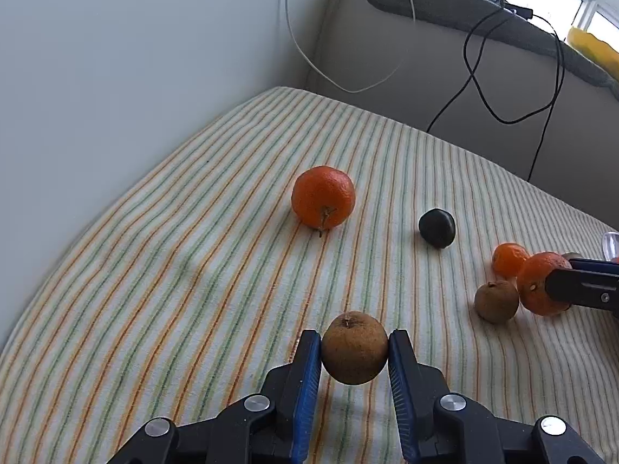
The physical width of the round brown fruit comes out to 2.4 centimetres.
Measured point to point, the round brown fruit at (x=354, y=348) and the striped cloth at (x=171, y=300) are 8.7 centimetres apart.
